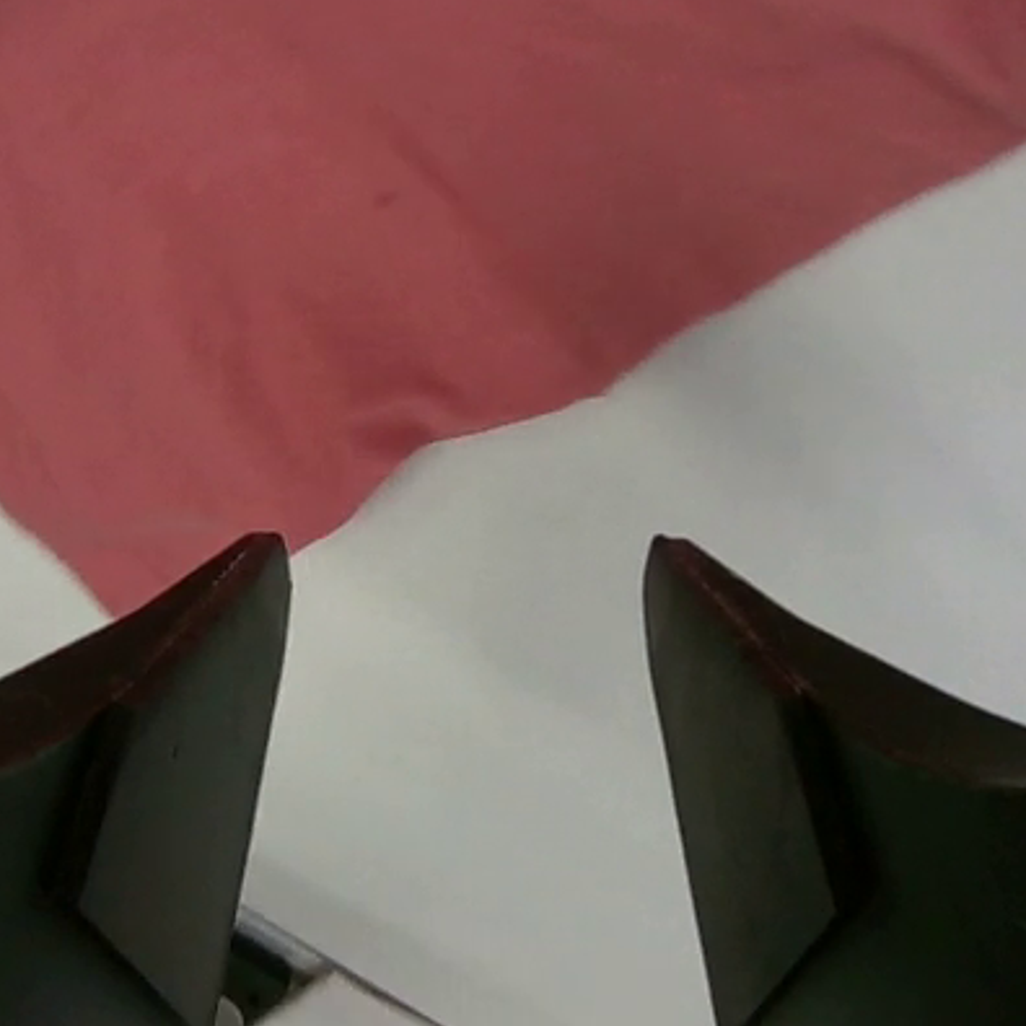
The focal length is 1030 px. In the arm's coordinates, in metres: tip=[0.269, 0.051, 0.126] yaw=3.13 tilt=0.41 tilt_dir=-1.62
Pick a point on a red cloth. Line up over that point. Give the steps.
Red cloth: at (260, 143)
Going straight down, the gripper lands at: (460, 283)
Gap right in the picture ≈ -0.048 m
Gap up in the picture ≈ 0.035 m
Picture right, in the arm's axes = (cos(yaw), sin(yaw)) = (cos(3.13), sin(3.13)) = (-1.000, 0.012)
Picture up, in the arm's axes = (-sin(yaw), cos(yaw)) = (-0.012, -1.000)
Move = gap right × picture right + gap up × picture up = -0.048 × (-1.000, 0.012) + 0.035 × (-0.012, -1.000) = (0.048, -0.036) m
Goal = tip + move = (0.269, 0.051) + (0.048, -0.036) = (0.317, 0.015) m
Distance to move = √(0.048² + (-0.036)²) = 0.060 m
Lined up to begin with (within 0.02 m)? 0.060 ≥ 0.02, so no
